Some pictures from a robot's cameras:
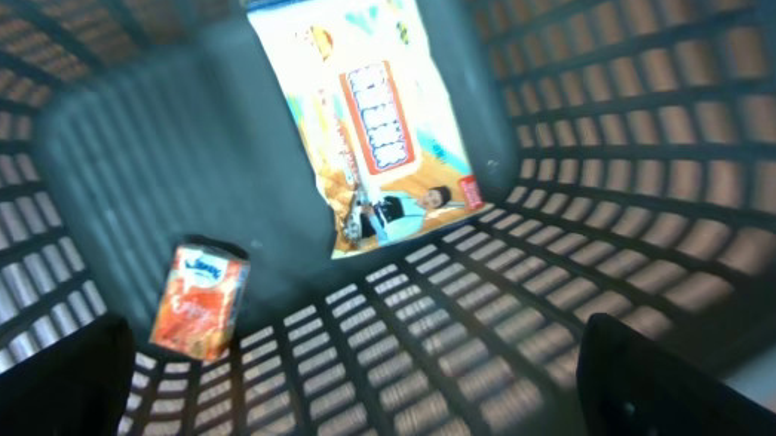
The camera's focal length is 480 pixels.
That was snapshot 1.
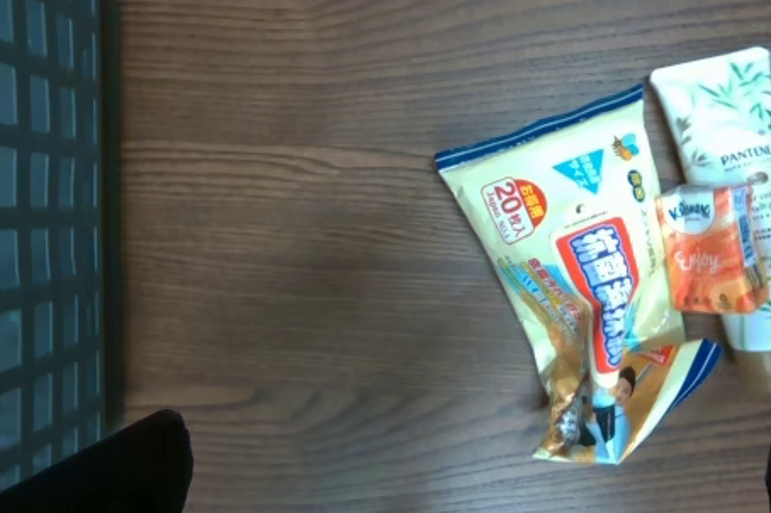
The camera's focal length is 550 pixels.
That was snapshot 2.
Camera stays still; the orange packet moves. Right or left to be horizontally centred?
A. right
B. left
B.
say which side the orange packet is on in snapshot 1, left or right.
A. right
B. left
B.
